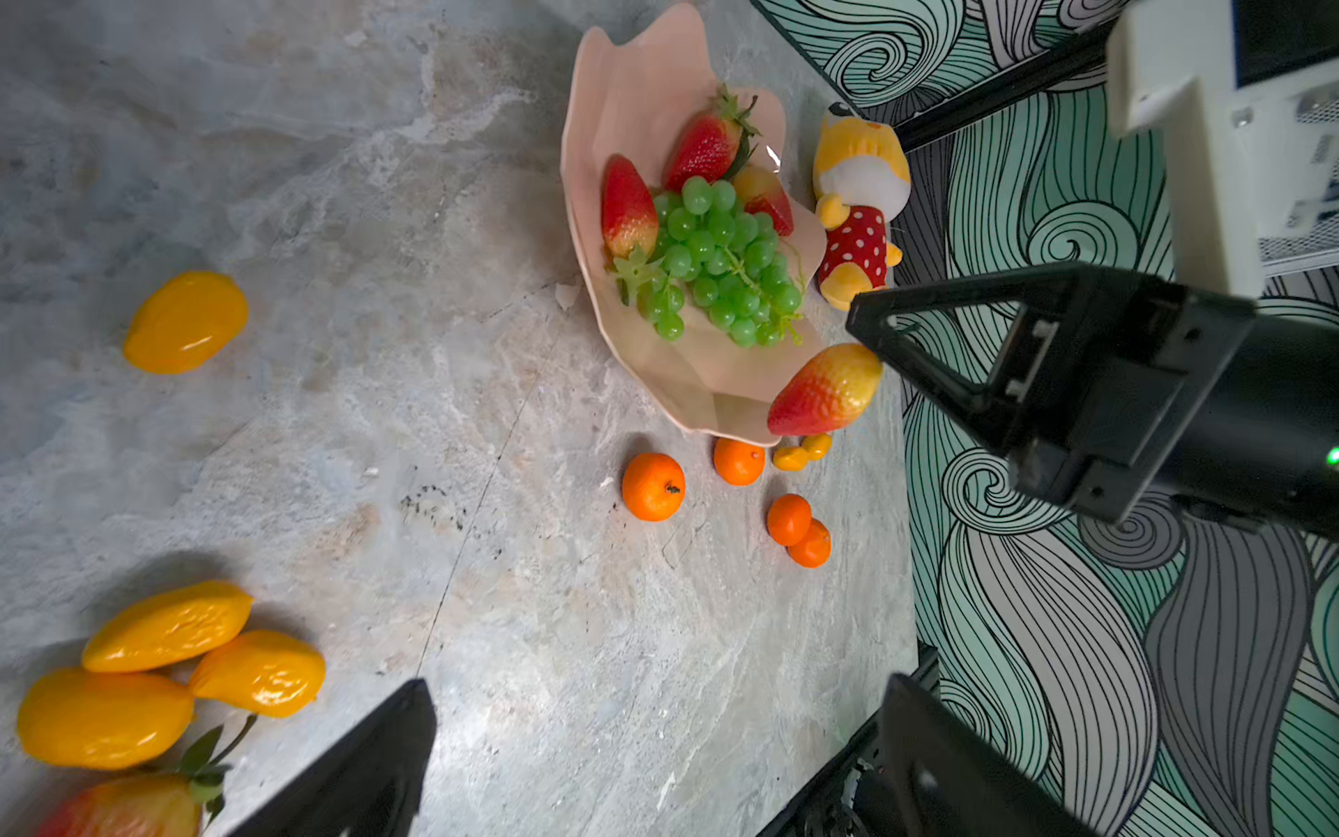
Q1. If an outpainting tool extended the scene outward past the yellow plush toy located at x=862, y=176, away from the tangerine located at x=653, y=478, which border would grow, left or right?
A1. right

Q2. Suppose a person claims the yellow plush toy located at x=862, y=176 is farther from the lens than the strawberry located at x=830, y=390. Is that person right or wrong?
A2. right

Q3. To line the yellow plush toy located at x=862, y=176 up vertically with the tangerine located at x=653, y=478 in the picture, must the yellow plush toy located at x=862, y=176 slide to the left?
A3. yes

